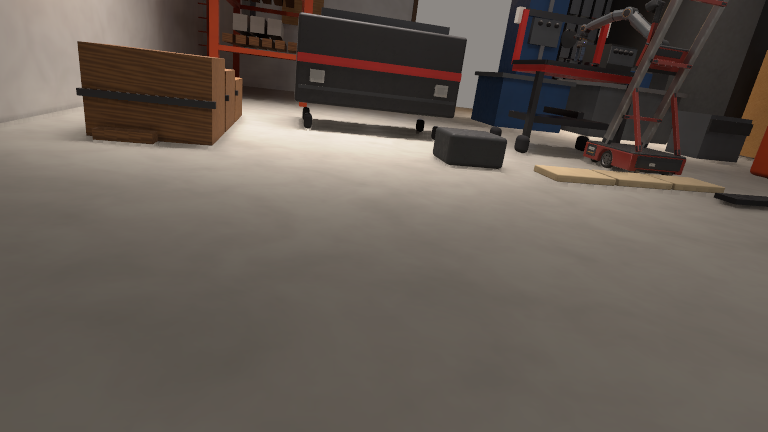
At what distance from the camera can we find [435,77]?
3766 millimetres

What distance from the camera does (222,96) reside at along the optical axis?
2.847 metres

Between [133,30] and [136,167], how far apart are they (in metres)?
3.338

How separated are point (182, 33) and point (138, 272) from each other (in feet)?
21.158

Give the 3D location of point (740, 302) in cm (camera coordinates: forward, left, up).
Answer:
(131.0, -109.7, -26.6)

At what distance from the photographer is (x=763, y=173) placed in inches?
171.11

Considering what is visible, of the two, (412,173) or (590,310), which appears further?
(412,173)

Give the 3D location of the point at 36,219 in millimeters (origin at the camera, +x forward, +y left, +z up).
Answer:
(1261, 1029, -10)

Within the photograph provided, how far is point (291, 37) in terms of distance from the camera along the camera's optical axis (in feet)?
26.459

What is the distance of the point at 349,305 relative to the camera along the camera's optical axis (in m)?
1.015

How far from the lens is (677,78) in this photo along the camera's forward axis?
3.483m

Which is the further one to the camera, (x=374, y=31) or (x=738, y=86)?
(x=738, y=86)

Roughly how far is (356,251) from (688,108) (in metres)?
7.990

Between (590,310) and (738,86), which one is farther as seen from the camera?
(738,86)

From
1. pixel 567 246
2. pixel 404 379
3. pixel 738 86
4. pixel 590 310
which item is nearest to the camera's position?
pixel 404 379

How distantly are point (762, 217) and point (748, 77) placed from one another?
5445mm

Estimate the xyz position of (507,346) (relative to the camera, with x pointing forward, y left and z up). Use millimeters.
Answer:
(932, -270, -286)

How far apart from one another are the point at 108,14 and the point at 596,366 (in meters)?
4.601

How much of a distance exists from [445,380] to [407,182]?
155.4cm

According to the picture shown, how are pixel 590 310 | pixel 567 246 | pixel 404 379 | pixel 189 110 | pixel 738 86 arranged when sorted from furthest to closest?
pixel 738 86 → pixel 189 110 → pixel 567 246 → pixel 590 310 → pixel 404 379

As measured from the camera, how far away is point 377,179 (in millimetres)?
2259

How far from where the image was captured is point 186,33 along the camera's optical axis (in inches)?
257.75

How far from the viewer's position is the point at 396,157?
2.937m
